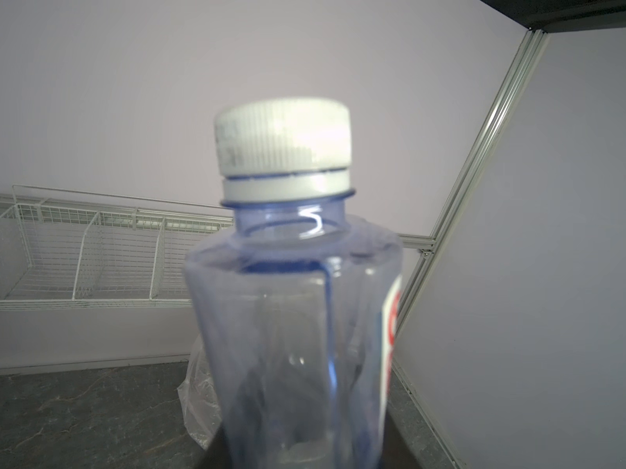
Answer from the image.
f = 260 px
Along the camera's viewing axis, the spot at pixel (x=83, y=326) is 60.6 centimeters out.
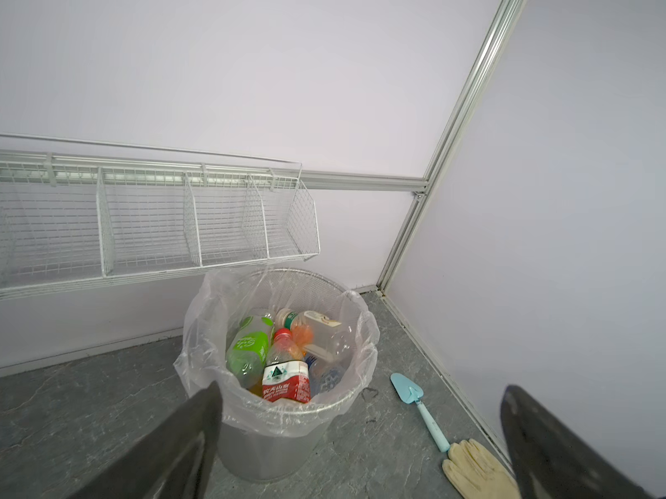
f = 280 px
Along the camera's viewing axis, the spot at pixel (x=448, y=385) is 78.6 centimeters out.
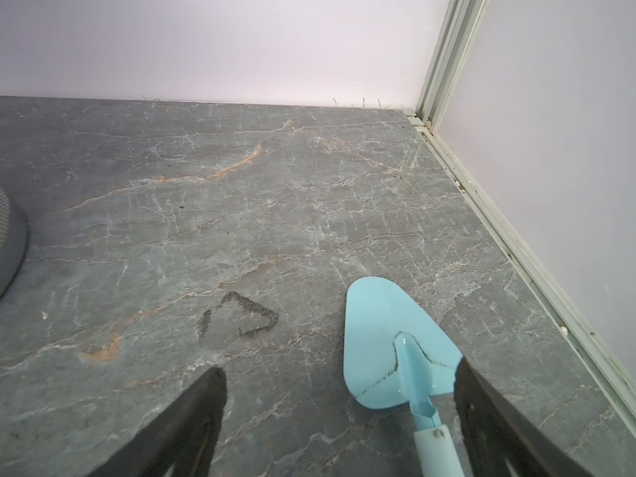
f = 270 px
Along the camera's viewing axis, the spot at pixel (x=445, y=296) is 20.5 centimeters out.
